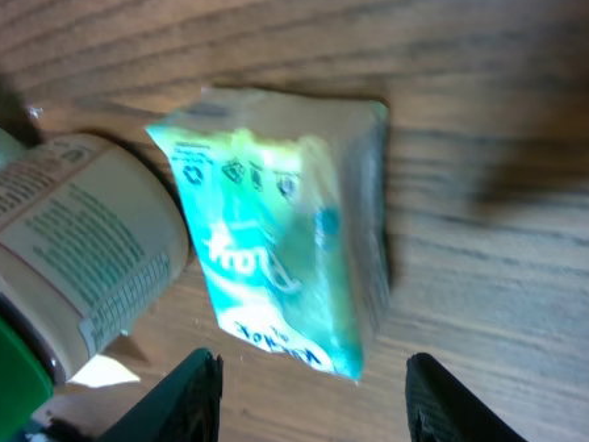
Question: Can you measure the surface at (166, 366) to the surface at (405, 99)?
Answer: 21.7 cm.

Question: Depth estimate for the surface at (522, 208), please.
Answer: 9.3 cm.

Question: Which is at a greater distance from the camera, the surface at (166, 366) or the surface at (155, 233)?
Answer: The surface at (166, 366).

Question: quick check: the surface at (46, 434) or the surface at (20, 251) closer to cam?
Answer: The surface at (20, 251).

